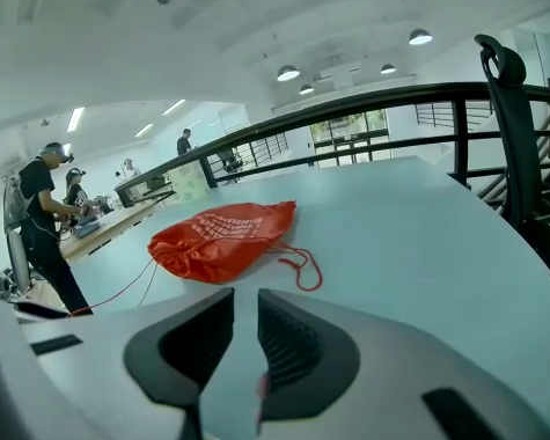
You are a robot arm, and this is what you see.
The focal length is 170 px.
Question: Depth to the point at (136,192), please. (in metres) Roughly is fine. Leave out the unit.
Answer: 1.68

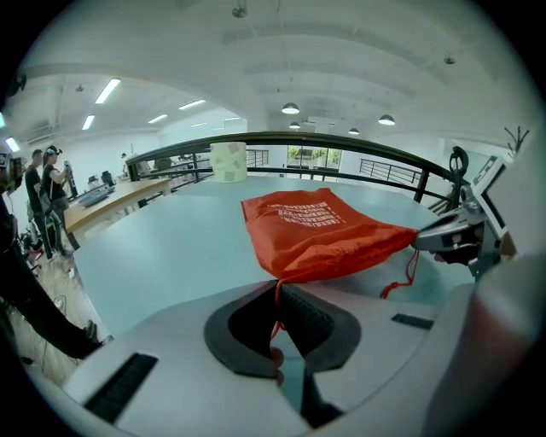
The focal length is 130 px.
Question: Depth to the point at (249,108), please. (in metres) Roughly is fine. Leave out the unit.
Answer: 3.60

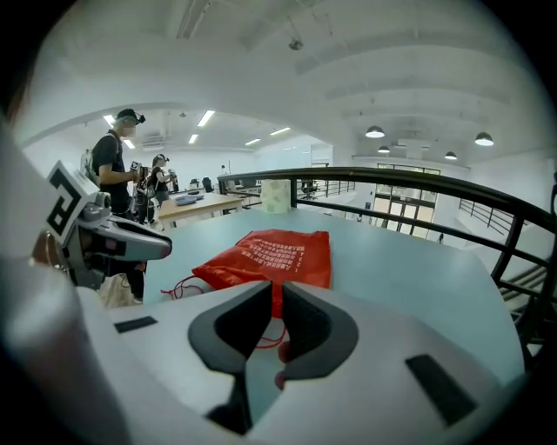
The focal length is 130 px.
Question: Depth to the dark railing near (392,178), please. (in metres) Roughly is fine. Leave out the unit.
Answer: 0.48

